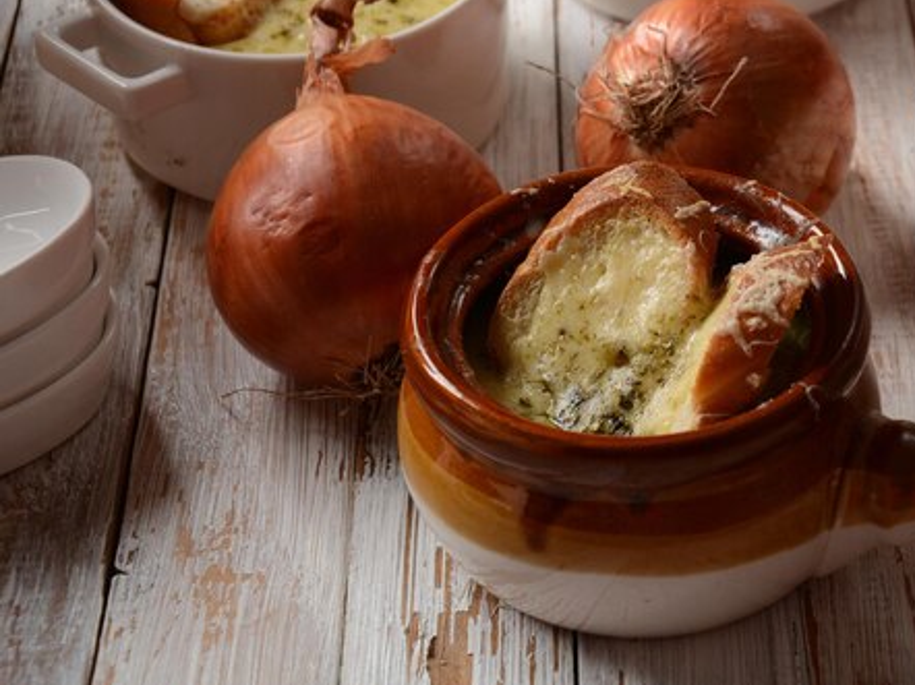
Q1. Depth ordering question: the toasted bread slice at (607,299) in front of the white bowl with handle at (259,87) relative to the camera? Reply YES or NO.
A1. YES.

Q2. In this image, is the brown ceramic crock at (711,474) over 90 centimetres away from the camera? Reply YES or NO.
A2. NO.

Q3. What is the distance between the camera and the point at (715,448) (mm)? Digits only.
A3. 684

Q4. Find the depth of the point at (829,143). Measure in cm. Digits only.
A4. 85

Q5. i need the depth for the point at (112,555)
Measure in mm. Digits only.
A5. 774

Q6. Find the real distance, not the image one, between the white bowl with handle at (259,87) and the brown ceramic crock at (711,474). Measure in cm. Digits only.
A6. 25

